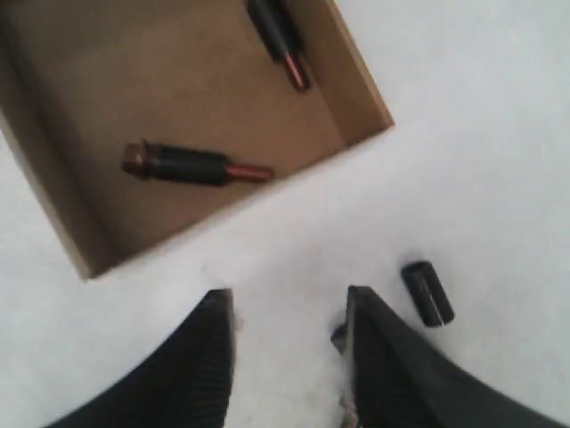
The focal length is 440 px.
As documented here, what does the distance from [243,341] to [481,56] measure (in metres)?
0.228

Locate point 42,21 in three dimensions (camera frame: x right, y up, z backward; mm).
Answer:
(-126, 89, -229)

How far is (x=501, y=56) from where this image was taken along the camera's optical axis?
0.286 m

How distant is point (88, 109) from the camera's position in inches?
9.10

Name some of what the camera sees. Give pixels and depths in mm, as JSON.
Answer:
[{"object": "box", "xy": [108, 72], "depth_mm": 235}]

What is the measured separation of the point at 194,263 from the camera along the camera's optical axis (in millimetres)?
237

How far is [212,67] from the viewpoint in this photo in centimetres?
24.9

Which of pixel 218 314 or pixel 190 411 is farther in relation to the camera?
pixel 218 314

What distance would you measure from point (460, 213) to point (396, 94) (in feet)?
0.275

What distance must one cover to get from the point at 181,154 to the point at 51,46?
0.086 metres

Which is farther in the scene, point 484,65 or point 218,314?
point 484,65

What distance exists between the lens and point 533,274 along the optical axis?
0.920 feet

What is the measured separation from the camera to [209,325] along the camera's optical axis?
93 mm

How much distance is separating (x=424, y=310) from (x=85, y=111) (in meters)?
0.216

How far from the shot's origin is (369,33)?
27.1 cm

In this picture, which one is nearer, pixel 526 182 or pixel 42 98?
pixel 42 98

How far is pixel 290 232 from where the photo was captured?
0.250m

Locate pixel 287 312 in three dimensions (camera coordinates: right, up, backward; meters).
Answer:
(0.001, -0.066, -0.246)
